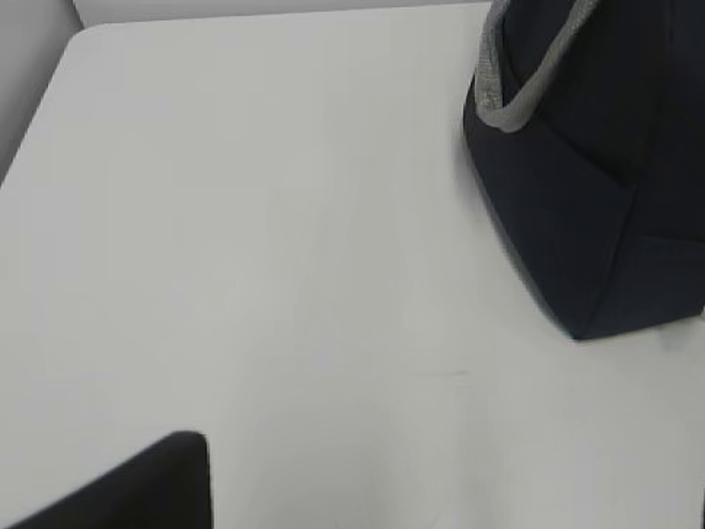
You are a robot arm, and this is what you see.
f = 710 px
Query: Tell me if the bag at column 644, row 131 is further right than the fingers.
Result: Yes
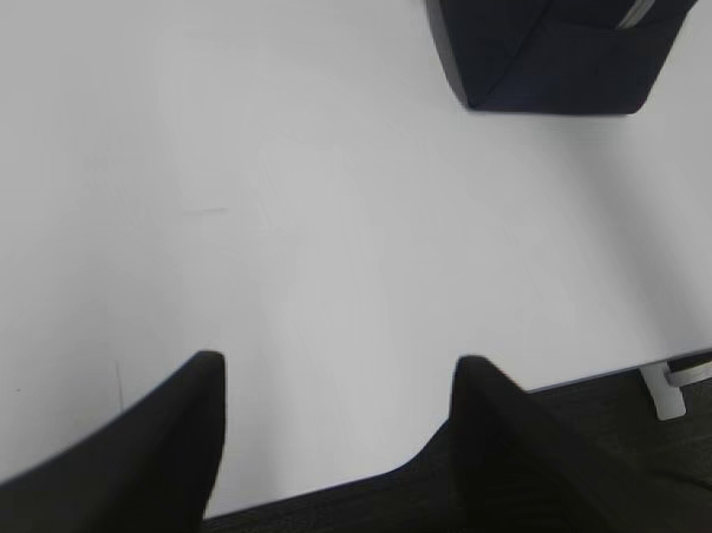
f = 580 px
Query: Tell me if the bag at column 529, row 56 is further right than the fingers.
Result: Yes
